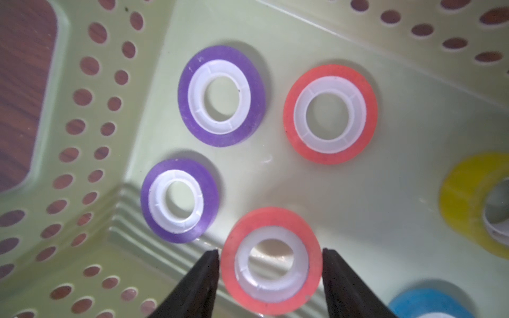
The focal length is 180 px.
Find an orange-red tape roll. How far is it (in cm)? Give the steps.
Position in the image: (275, 217)
Endpoints: (225, 241), (319, 281)
Apparent span = sqrt((319 - 225)**2 + (281 - 241)**2) = 102 px
Actual span ~ 5.1 cm
Depth = focal length * actual span / apparent span = 180 * 5.1 / 102 = 9.0 cm
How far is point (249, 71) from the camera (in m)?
0.110
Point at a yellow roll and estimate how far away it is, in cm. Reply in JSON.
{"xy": [463, 192], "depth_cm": 9.6}
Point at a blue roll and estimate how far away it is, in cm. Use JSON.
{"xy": [424, 300], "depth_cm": 11.2}
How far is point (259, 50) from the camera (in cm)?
11.5
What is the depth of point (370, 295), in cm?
6.4
